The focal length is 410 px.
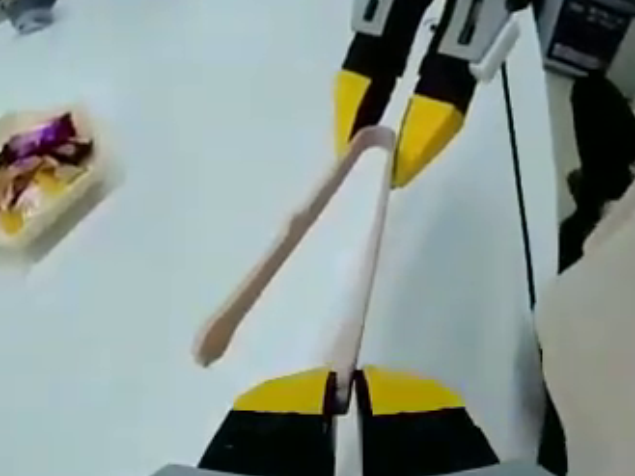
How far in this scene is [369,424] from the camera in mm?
81

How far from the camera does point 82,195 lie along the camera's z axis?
329 millimetres

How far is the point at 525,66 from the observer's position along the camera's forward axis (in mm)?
612

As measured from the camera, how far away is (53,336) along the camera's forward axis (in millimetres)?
243

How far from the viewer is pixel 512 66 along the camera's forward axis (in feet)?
1.976

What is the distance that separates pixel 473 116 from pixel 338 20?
0.355 metres

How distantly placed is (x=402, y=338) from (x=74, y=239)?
26.8cm

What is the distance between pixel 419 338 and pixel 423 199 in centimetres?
14.2

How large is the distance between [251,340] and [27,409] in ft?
0.546

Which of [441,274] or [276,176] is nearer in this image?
[441,274]

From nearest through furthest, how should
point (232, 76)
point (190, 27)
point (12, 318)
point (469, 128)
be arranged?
point (12, 318)
point (469, 128)
point (232, 76)
point (190, 27)

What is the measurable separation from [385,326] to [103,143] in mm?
336

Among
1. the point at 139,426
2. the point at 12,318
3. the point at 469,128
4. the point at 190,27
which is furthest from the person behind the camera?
the point at 190,27

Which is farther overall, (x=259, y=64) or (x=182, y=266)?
(x=259, y=64)

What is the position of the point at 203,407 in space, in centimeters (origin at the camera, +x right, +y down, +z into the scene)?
(-6.9, 10.5, 22.8)

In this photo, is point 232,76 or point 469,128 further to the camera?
point 232,76

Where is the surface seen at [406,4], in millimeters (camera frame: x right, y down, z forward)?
(46, -120, 184)

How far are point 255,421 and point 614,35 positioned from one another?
123.13 inches

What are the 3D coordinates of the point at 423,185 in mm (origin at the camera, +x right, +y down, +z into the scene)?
(100, -48, 375)

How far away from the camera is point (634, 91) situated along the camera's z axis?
82.31 inches

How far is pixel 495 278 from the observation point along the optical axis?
306mm

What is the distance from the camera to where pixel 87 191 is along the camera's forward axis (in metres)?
0.337

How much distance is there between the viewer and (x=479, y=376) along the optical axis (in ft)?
0.821
